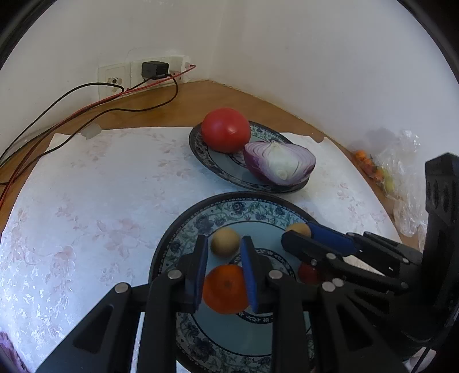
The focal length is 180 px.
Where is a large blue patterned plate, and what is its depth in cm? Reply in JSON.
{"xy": [215, 342], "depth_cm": 9.1}
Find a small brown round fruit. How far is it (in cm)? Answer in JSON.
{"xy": [225, 242], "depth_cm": 13.1}
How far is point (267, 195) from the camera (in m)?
0.175
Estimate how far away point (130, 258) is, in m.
0.123
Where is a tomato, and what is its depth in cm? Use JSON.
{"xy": [225, 130], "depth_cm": 20.4}
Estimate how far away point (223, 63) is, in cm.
49.3
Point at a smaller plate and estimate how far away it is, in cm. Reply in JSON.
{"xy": [230, 167], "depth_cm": 21.6}
